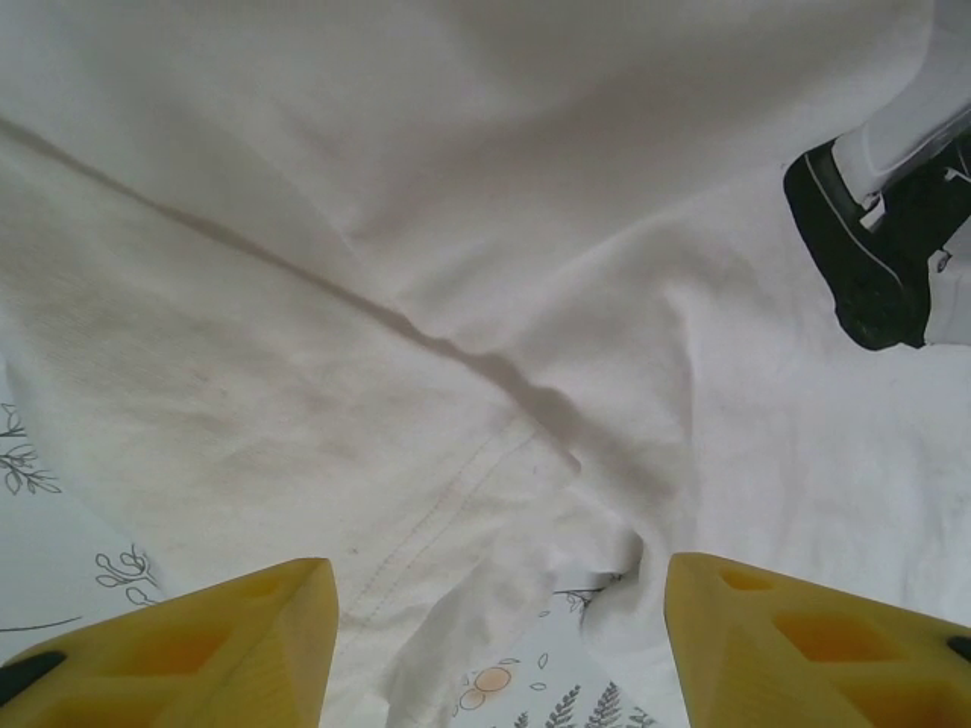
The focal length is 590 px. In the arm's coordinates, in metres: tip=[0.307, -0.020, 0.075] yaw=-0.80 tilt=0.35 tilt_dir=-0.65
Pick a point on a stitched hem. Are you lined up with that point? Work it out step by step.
Stitched hem: at (455, 508)
Spot straight below the gripper: (413, 411)
Offset right in the image ≈ 0.010 m
Offset up in the image ≈ -0.033 m
Image right, in the arm's axes = (cos(yaw), sin(yaw)) = (cos(-0.80), sin(-0.80)) = (0.697, -0.717)
Image up, in the arm's axes = (-sin(yaw), cos(yaw)) = (0.717, 0.697)
Move = offset right × image right + offset up × image up = 0.010 × (0.697, -0.717) + (-0.033) × (0.717, 0.697) = (-0.017, -0.030) m
Goal = tip + move = (0.307, -0.020) + (-0.017, -0.030) = (0.290, -0.050) m
Distance to move = √((-0.017)² + (-0.030)²) = 0.034 m
Lined up (within 0.02 m)? 0.034 ≥ 0.02, so no
